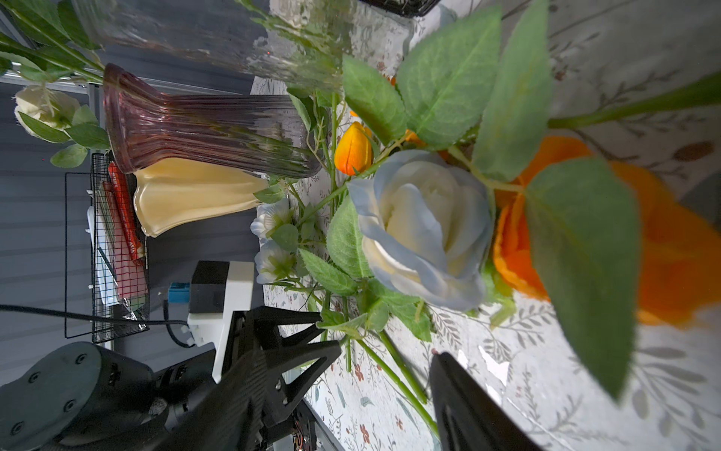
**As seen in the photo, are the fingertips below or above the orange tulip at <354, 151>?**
Below

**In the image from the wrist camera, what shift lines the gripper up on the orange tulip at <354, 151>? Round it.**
Right by 0 centimetres, up by 4 centimetres

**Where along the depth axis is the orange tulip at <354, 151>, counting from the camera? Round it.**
23 centimetres

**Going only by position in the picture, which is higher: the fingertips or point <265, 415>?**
The fingertips

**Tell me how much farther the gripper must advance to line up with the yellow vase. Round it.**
31 centimetres

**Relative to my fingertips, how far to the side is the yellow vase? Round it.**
Left by 26 centimetres

